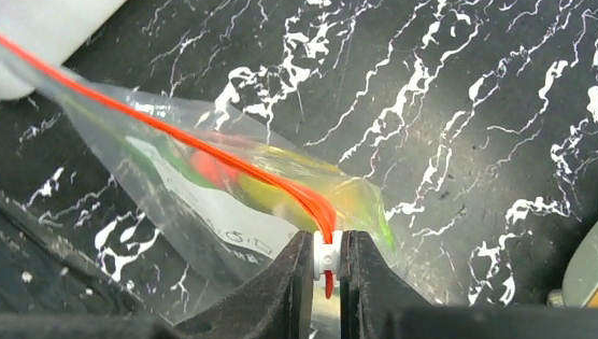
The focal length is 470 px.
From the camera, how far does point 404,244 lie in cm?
40.5

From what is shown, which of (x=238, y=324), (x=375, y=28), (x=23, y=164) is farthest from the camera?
(x=375, y=28)

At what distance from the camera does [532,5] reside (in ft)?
1.527

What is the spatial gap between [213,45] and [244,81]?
0.150 feet

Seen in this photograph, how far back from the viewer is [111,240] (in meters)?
0.406

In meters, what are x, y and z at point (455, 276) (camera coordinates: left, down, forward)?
(-0.139, 0.095, 0.398)

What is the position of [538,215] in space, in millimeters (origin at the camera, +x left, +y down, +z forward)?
(-224, 43, 411)

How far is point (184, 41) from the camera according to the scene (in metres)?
0.451

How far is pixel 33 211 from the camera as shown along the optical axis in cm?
41.2

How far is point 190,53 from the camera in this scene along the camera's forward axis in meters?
0.449

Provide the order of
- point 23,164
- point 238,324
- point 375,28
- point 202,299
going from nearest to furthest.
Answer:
point 238,324, point 202,299, point 23,164, point 375,28

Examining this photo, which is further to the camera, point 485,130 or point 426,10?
point 426,10

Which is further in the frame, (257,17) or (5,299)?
(257,17)

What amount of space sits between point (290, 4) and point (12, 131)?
0.889 feet

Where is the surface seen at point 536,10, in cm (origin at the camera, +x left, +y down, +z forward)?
(-24.7, -16.7, 46.4)

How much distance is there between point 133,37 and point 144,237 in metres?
0.185

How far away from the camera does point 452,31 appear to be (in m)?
0.457

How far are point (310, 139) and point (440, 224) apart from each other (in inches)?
5.56

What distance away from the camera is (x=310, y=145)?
0.428 metres

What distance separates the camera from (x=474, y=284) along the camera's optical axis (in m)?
0.396

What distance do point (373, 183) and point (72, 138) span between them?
265 mm

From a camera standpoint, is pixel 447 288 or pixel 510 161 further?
pixel 510 161
